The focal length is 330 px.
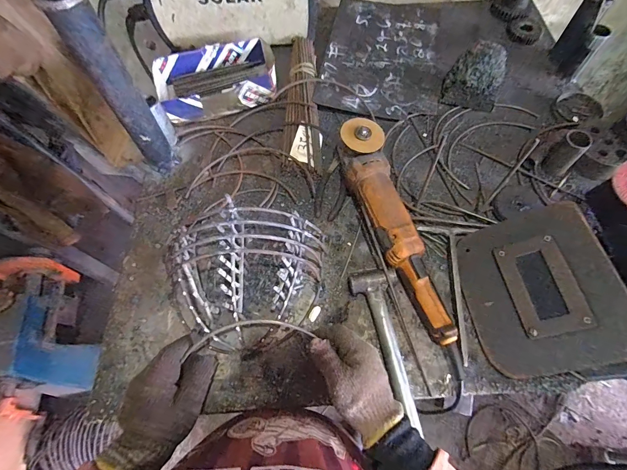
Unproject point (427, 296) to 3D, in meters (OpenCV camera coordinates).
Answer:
(0.168, 0.089, 0.471)

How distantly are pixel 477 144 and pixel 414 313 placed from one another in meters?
0.367

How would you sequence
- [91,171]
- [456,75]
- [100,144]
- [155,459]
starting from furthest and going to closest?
[91,171] → [100,144] → [456,75] → [155,459]

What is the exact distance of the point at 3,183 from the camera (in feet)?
2.787

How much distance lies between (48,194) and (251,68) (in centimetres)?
76.4

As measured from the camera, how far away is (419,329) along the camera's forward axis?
0.491 meters

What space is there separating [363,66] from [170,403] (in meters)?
0.708

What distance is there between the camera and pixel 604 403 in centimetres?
116.2

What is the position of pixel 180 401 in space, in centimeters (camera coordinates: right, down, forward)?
(-15.6, 19.6, 39.8)

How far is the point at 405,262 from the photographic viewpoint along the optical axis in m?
0.496

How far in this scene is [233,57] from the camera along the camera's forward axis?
71.0 centimetres

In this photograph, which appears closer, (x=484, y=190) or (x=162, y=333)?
(x=162, y=333)

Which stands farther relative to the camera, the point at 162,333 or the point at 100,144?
the point at 100,144

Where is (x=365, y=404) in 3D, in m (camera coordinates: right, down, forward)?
(0.060, 0.193, 0.374)

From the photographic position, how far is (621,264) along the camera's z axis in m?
0.426

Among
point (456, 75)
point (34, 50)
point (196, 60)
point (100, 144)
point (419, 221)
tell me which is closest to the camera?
point (419, 221)

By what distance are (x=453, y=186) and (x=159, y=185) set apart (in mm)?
542

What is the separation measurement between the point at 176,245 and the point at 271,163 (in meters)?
0.251

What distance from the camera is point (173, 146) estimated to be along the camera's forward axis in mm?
653

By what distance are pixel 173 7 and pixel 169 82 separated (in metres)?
0.144

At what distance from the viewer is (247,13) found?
69.8 centimetres

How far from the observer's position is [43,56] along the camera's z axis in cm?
81.3

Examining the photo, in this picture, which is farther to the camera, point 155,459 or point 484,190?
point 484,190
